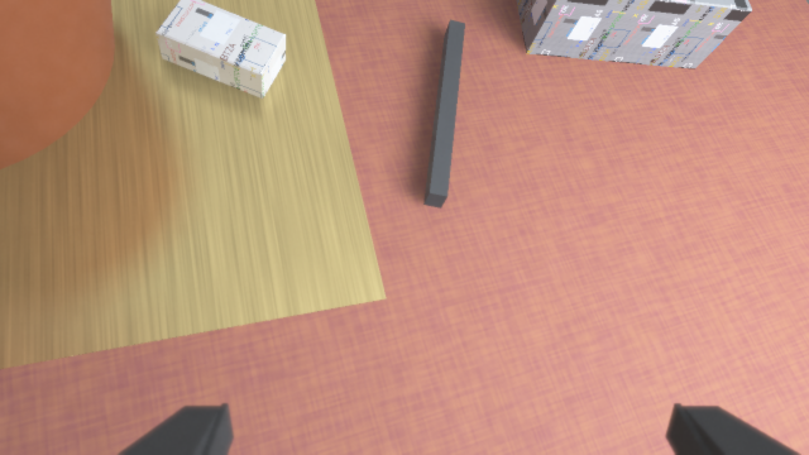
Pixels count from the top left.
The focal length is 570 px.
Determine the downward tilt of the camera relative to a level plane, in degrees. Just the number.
63

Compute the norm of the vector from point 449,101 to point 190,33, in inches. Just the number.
5.5

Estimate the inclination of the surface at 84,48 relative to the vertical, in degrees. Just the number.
9

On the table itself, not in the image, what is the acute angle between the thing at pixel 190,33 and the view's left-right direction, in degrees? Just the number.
19

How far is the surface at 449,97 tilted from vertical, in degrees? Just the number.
90

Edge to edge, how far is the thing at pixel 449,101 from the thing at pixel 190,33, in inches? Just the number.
3.5

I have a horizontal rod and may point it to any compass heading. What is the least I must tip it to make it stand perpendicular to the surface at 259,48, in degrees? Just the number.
90

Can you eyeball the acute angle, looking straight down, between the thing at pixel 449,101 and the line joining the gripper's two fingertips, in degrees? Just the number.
83

